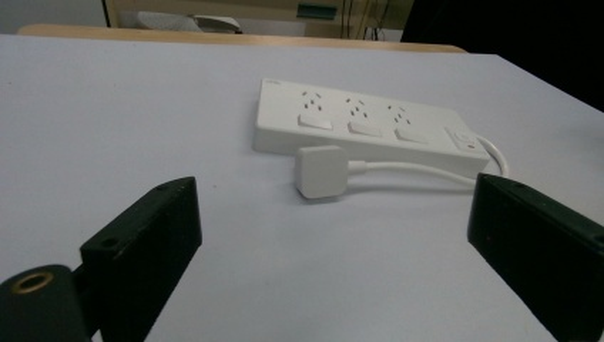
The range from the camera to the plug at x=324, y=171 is 21.6 centimetres.
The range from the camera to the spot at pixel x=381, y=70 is 45.0 centimetres.
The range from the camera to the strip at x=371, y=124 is 27.7 centimetres.
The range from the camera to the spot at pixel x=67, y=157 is 21.0 centimetres.
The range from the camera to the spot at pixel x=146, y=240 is 6.8 centimetres.
